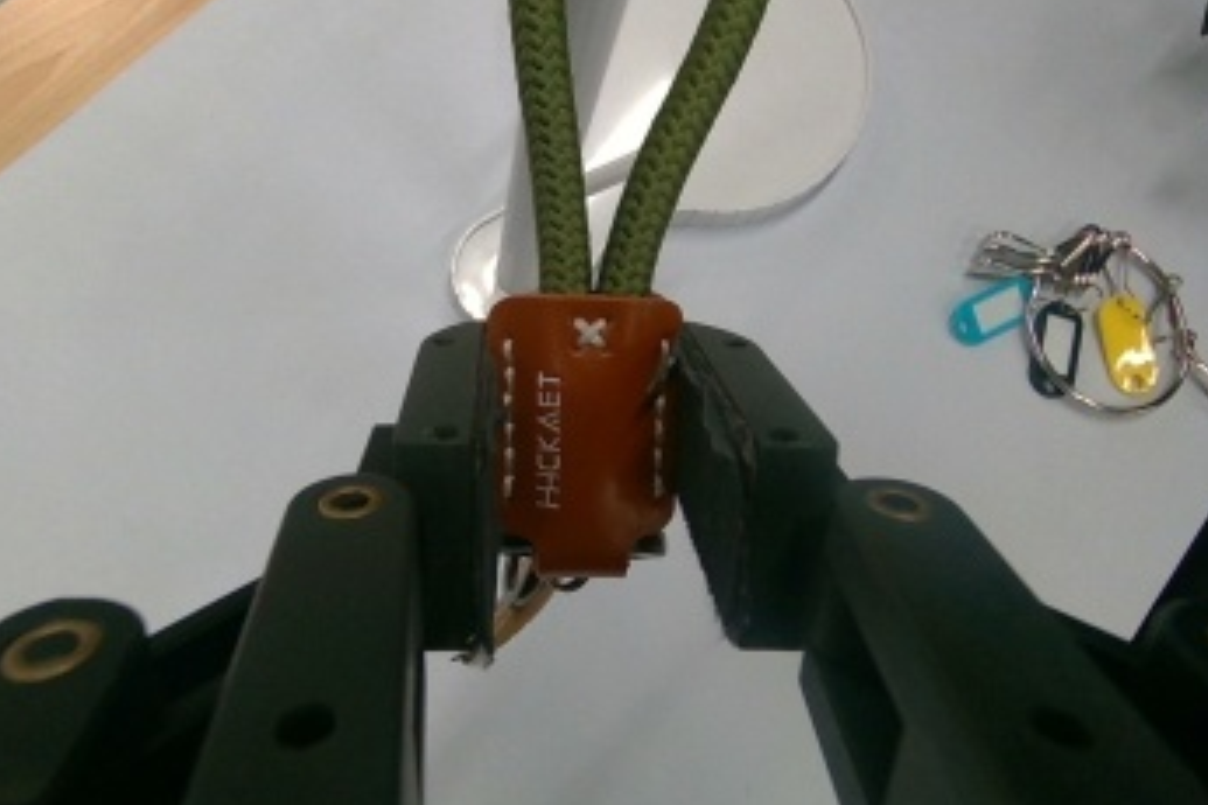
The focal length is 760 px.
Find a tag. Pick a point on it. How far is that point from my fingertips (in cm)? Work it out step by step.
Where the fingertips would meet: pixel (569, 366), depth ≈ 10.8 cm
Tag: pixel (582, 344), depth ≈ 9.1 cm
Ahead = object depth - fingertip depth = 9.1 - 10.8 = -1.7 cm
Right of the fingertips ≈ 0.1 cm
Down from the fingertips ≈ -0.2 cm
Distance = √(ahead² + right² + down²) = √((-1.7)² + 0.1² + (-0.2)²) = 1.7 cm
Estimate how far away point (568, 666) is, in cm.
30.8
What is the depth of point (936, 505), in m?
0.074
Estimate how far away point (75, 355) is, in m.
0.310
